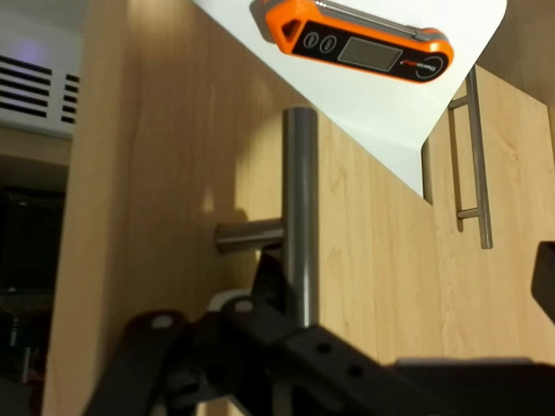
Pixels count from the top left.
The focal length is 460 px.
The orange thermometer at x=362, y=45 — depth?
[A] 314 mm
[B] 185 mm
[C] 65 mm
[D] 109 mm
A
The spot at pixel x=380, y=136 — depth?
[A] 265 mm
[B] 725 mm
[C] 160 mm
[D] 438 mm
D
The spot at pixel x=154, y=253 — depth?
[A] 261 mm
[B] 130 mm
B
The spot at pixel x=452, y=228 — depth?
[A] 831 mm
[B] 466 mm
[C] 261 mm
B
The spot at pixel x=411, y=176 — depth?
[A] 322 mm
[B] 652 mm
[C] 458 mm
C
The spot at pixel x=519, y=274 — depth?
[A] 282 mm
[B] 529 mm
B
